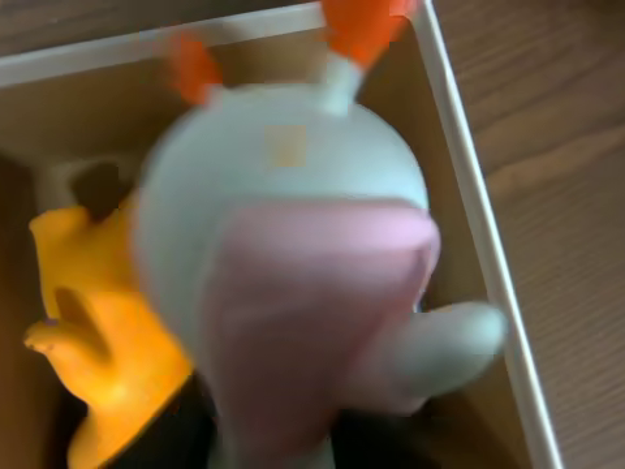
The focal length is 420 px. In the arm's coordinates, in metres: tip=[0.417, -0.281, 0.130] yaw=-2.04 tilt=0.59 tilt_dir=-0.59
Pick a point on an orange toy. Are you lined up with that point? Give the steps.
Orange toy: at (102, 331)
Going straight down, the gripper lands at: (244, 329)
Gap right in the picture ~ -0.057 m
Gap up in the picture ~ 0.005 m
Picture right, in the arm's axes = (cos(yaw), sin(yaw)) = (cos(-2.04), sin(-2.04)) = (-0.452, -0.892)
Picture up, in the arm's axes = (-sin(yaw), cos(yaw)) = (0.892, -0.452)
Move = gap right * picture right + gap up * picture up = -0.057 * (-0.452, -0.892) + 0.005 * (0.892, -0.452) = (0.030, 0.049) m
Goal = tip + move = (0.417, -0.281) + (0.030, 0.049) = (0.447, -0.232) m
Length of the move = sqrt(0.030**2 + 0.049**2) = 0.057 m
Lined up (within 0.02 m)? 0.057 >= 0.02, so no
